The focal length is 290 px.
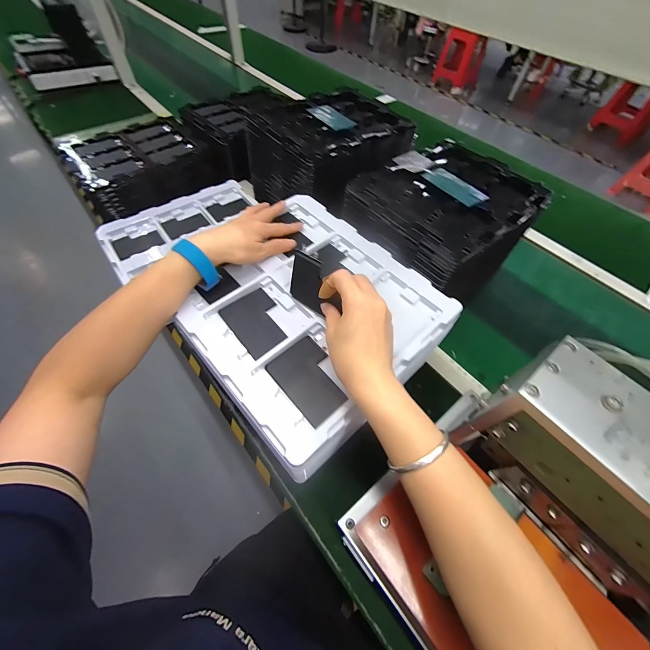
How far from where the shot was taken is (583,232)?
707 mm

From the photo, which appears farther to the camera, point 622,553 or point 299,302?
point 299,302

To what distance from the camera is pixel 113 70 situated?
3.262ft

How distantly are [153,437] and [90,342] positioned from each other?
67.5 cm

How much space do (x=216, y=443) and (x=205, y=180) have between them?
29.48 inches

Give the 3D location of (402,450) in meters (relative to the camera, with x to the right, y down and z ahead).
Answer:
(0.060, 0.098, 0.227)

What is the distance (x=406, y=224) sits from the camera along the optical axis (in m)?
0.410

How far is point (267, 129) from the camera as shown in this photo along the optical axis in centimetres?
52.0

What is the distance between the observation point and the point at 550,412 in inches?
8.14

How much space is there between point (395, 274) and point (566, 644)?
1.138 feet

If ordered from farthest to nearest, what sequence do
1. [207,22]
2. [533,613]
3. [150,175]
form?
[207,22] → [150,175] → [533,613]

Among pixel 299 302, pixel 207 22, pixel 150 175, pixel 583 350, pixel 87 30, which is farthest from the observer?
pixel 207 22

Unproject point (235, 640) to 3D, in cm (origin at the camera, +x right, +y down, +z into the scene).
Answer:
(-6.6, 23.0, 21.2)

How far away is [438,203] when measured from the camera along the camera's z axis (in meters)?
0.438

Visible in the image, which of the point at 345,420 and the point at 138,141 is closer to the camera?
the point at 345,420

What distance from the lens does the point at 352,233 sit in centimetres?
43.9

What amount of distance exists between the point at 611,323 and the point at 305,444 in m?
0.644

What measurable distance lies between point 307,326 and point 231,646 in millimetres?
272

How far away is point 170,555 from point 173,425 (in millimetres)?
320

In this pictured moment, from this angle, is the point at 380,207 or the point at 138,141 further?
the point at 138,141

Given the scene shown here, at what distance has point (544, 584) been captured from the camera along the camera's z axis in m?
0.180

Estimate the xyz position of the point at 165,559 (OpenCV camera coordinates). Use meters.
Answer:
(-0.380, 0.558, 0.694)

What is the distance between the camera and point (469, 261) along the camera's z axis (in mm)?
404
